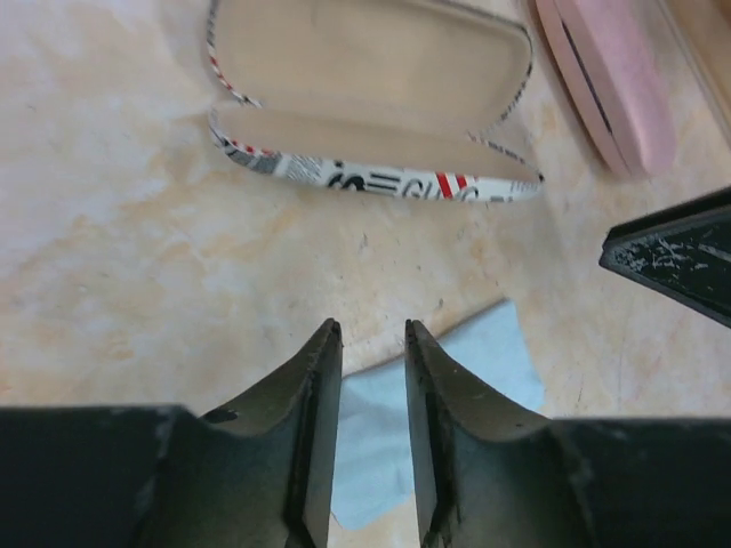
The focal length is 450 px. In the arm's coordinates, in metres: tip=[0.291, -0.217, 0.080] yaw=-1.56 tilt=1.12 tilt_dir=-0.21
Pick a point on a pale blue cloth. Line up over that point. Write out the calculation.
Pale blue cloth: pixel (374, 473)
Going straight down, the gripper lands at: (318, 341)
Offset right in the image: about 0.030 m
Offset up in the image: about -0.061 m
Image right, in the arm's axes = (cos(yaw), sin(yaw)) = (cos(-1.56), sin(-1.56)) = (0.011, -1.000)
Image up, in the arm's axes = (-sin(yaw), cos(yaw)) = (1.000, 0.011)
Move = offset right * image right + offset up * image up = 0.030 * (0.011, -1.000) + (-0.061) * (1.000, 0.011) = (-0.061, -0.031) m
Goal = tip + move = (0.291, -0.217) + (-0.061, -0.031) = (0.230, -0.248) m
Distance to move = sqrt((-0.061)^2 + (-0.031)^2) = 0.068 m
Already lined up (within 0.02 m)? 0.068 >= 0.02, so no
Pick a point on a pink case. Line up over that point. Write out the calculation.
Pink case: pixel (595, 37)
Going straight down, the gripper lands at: (318, 341)
Offset right in the image: about 0.157 m
Offset up in the image: about 0.185 m
Image right, in the arm's axes = (cos(yaw), sin(yaw)) = (cos(-1.56), sin(-1.56)) = (0.011, -1.000)
Image up, in the arm's axes = (-sin(yaw), cos(yaw)) = (1.000, 0.011)
Move = offset right * image right + offset up * image up = 0.157 * (0.011, -1.000) + 0.185 * (1.000, 0.011) = (0.187, -0.155) m
Goal = tip + move = (0.291, -0.217) + (0.187, -0.155) = (0.478, -0.372) m
Distance to move = sqrt(0.187^2 + (-0.155)^2) = 0.243 m
Already lined up (within 0.02 m)? 0.243 >= 0.02, so no
